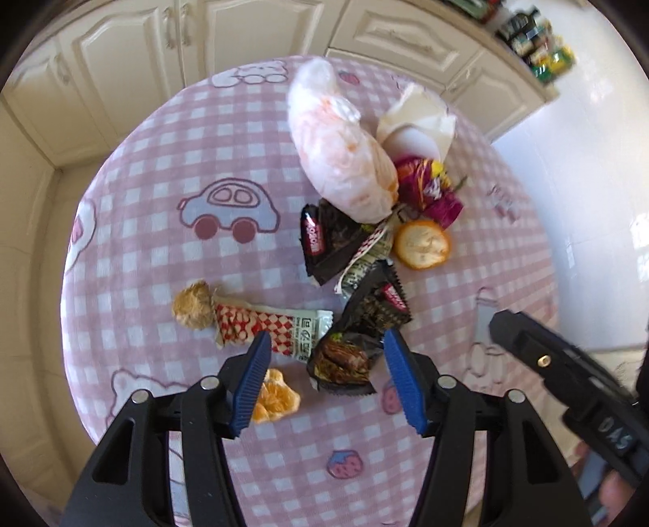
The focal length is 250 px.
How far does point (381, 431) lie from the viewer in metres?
0.153

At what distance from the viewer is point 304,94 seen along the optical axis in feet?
0.449

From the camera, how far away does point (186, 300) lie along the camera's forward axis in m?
0.123

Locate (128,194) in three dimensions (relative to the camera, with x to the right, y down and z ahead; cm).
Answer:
(-14.4, -5.5, 13.1)

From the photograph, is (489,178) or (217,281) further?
(489,178)

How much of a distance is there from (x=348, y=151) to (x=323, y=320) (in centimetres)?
10.2

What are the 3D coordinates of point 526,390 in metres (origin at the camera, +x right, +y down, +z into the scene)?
(0.246, 0.149, 0.207)

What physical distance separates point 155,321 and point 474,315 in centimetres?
25.2

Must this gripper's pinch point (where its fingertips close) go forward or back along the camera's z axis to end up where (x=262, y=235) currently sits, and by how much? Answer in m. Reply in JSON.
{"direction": "forward", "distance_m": 0.026}

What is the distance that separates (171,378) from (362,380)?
119 mm

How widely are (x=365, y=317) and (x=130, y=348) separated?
156 millimetres

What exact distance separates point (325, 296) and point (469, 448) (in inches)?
4.98

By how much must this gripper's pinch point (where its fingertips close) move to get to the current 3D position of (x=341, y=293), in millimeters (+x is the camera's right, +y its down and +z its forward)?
(10, -20, 33)

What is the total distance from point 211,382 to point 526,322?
0.144 metres

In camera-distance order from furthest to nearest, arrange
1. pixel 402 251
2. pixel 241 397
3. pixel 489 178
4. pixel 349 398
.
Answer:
pixel 489 178, pixel 402 251, pixel 349 398, pixel 241 397

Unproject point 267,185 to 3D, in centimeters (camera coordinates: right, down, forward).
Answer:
(-4.1, -5.9, 16.4)

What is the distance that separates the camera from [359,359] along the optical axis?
0.462 feet

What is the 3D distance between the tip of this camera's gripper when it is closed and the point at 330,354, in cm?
1.5

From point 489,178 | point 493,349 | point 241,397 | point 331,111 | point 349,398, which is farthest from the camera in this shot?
point 489,178

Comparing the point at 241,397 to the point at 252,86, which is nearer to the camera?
the point at 241,397

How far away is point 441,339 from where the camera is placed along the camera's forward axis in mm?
182

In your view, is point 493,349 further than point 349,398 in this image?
Yes

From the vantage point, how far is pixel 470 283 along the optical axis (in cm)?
20.2

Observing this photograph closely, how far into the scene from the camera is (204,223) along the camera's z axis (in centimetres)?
14.6

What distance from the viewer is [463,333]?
190 millimetres

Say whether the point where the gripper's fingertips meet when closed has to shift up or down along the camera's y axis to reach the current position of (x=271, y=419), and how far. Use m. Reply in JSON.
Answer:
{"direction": "down", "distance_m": 0.053}

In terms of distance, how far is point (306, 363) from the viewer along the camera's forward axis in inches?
5.89
